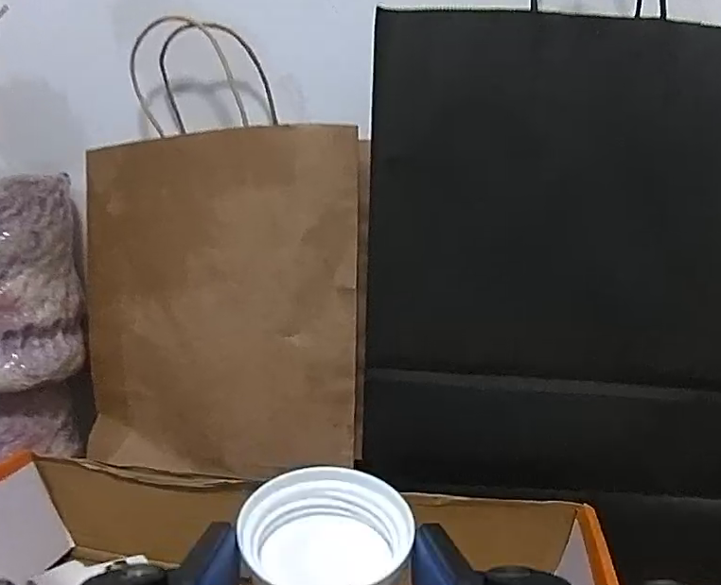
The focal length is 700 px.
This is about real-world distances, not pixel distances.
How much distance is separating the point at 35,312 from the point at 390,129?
10.46 inches

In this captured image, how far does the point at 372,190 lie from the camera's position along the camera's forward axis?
1.228ft

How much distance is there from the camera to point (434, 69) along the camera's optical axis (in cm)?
36.2

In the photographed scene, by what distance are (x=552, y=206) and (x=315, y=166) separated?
15.2cm

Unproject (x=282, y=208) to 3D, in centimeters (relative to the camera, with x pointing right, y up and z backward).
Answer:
(-4.8, 5.3, -43.5)

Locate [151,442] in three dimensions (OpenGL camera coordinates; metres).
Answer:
(-0.146, -0.103, -0.468)

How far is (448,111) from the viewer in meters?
0.363

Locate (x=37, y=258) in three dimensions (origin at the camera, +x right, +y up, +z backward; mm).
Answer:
(-219, 27, -444)

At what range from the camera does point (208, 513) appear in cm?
37.6

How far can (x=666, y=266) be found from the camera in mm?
346

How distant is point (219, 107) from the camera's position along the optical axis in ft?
1.630

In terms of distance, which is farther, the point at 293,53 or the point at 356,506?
the point at 293,53

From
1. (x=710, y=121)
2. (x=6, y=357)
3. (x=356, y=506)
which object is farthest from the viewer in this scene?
(x=6, y=357)

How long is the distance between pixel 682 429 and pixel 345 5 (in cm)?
35.2

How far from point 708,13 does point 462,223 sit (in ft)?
0.844

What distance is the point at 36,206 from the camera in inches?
17.32

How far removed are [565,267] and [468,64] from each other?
0.118 metres

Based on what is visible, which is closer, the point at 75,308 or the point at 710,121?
the point at 710,121

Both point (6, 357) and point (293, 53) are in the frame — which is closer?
point (6, 357)

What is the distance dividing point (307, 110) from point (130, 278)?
0.560 feet

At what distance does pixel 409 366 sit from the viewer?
14.93 inches

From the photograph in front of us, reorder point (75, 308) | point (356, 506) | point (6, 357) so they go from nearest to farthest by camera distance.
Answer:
point (356, 506) < point (6, 357) < point (75, 308)

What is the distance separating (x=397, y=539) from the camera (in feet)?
0.458
